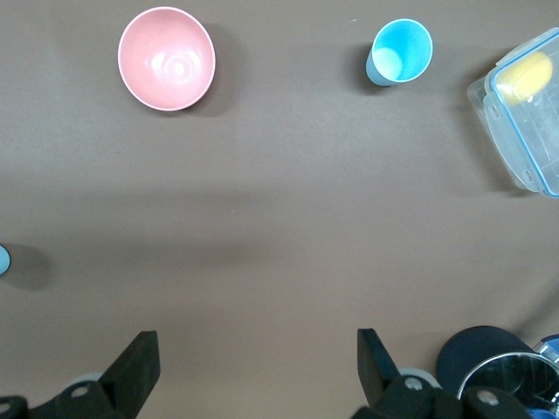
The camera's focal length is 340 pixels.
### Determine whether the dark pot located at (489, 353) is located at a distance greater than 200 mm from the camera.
Yes

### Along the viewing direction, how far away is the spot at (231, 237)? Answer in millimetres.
552 mm

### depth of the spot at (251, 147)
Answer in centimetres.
52.5 cm

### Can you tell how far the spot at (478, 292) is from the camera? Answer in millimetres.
559 mm

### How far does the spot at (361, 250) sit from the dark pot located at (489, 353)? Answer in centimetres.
24.2 cm

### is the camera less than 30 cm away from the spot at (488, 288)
No

